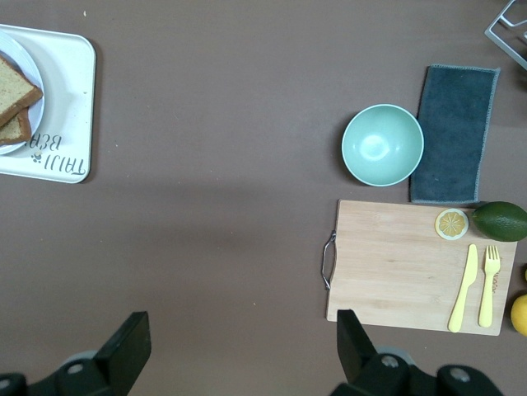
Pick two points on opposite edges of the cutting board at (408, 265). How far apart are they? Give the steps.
True size ≈ 32.5 cm
Edge pixels: (335, 259), (510, 275)
Size in pixels = √((510 − 335)² + (275 − 259)²) = 176 px
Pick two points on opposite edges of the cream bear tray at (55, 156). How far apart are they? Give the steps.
True size ≈ 26.7 cm
Edge pixels: (47, 31), (47, 179)
Size in pixels = 179 − 31 = 148 px
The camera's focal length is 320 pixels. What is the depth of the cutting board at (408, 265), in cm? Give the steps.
Distance from the camera = focal length × true size ÷ size in pixels = 320 × 32.5 ÷ 176 = 59.1 cm
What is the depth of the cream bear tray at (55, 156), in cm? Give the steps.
Distance from the camera = focal length × true size ÷ size in pixels = 320 × 26.7 ÷ 148 = 57.7 cm
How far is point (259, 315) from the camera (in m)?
0.631
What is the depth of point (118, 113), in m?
0.586
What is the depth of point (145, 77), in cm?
57.4
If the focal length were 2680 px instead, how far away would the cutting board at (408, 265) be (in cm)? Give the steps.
Distance from the camera = focal length × true size ÷ size in pixels = 2680 × 32.5 ÷ 176 = 494.9 cm
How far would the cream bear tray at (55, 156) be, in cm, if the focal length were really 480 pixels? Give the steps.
Distance from the camera = focal length × true size ÷ size in pixels = 480 × 26.7 ÷ 148 = 86.6 cm
